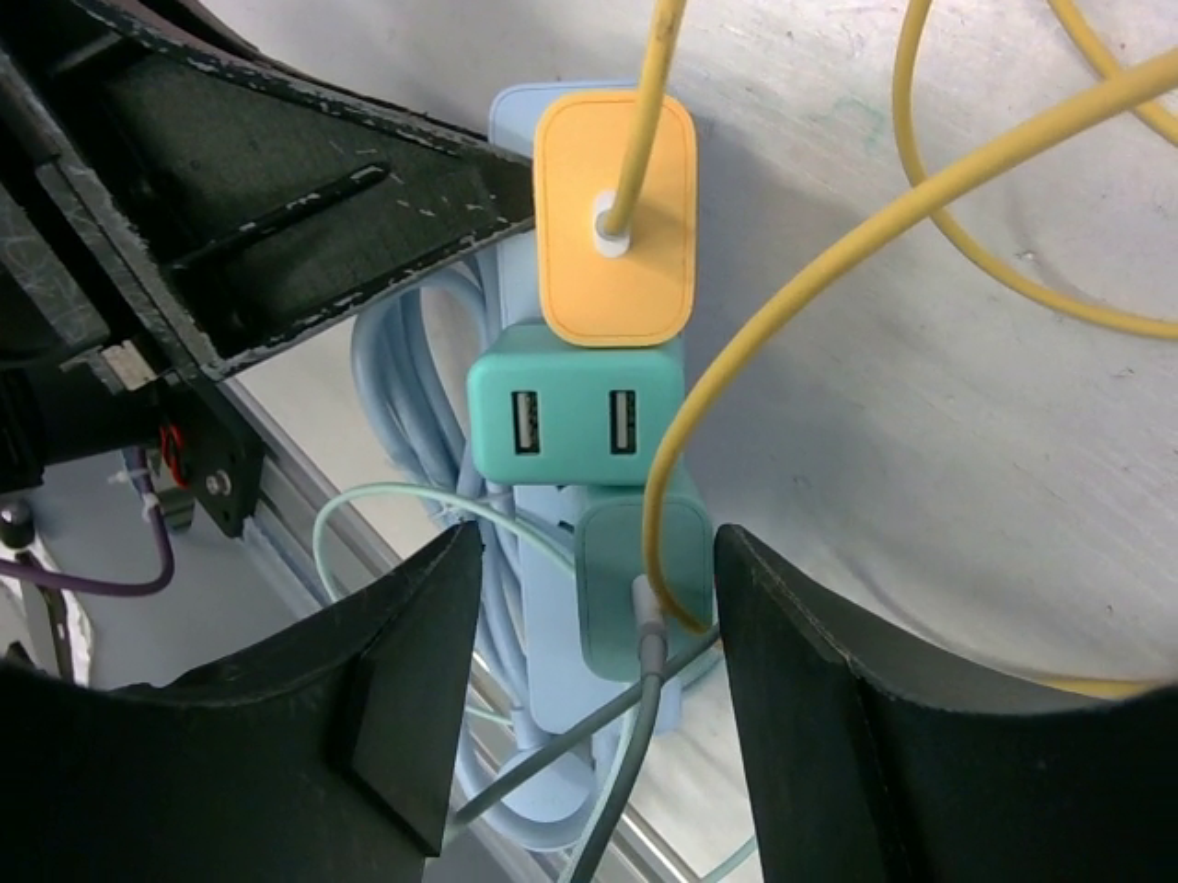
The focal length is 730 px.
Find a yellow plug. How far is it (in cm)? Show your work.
Pixel: (612, 289)
Opposite edges: (615, 91), (615, 346)
Size in the image = 346 − 91 = 255 px
Physical size ≈ 4.2 cm
Depth = focal length × physical size ÷ size in the image = 730 × 4.2 ÷ 255 = 12.0 cm
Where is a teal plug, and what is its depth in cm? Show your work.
Pixel: (562, 412)
Opposite edges: (576, 346), (576, 482)
Size in the image = 482 − 346 = 136 px
Physical size ≈ 2.5 cm
Depth = focal length × physical size ÷ size in the image = 730 × 2.5 ÷ 136 = 13.4 cm
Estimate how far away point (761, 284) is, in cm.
18.0
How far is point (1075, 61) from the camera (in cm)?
13.1
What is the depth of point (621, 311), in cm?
12.9
